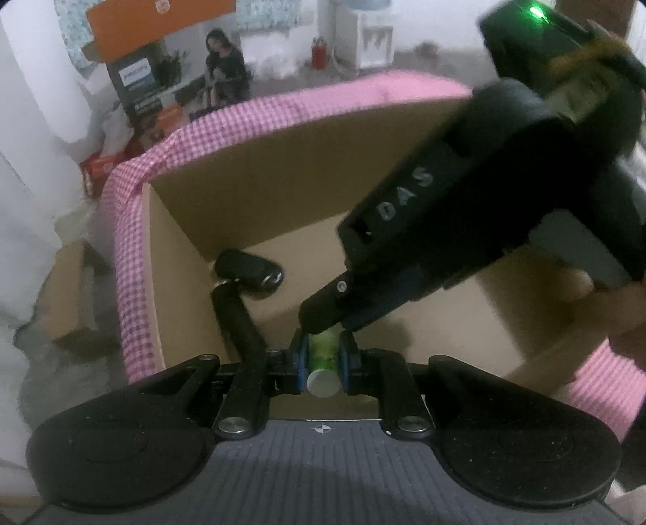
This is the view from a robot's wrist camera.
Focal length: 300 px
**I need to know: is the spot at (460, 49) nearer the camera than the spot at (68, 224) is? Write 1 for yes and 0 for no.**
0

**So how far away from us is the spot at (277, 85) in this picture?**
129.1 centimeters

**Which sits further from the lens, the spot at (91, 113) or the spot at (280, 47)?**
the spot at (280, 47)

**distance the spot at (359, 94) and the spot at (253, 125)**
15.5 centimeters

